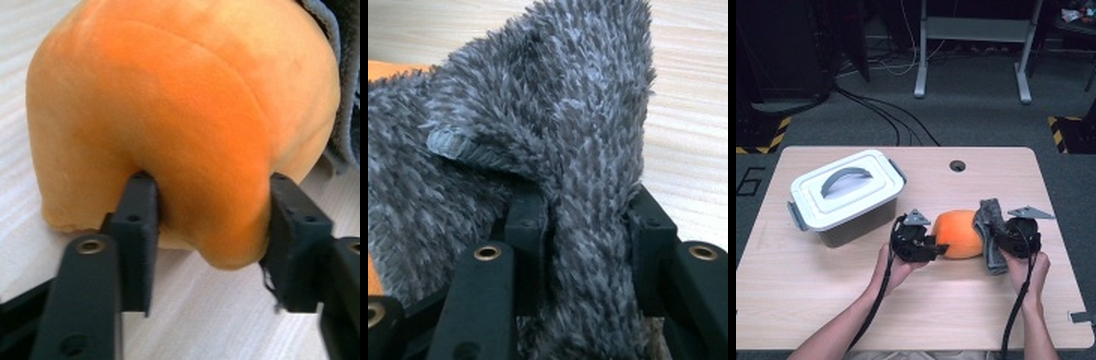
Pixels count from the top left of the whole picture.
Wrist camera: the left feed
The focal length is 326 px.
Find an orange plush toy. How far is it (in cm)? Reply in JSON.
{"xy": [183, 119], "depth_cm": 8.2}
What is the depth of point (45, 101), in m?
0.10
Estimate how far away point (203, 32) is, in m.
0.09
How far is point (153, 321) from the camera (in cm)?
14.4
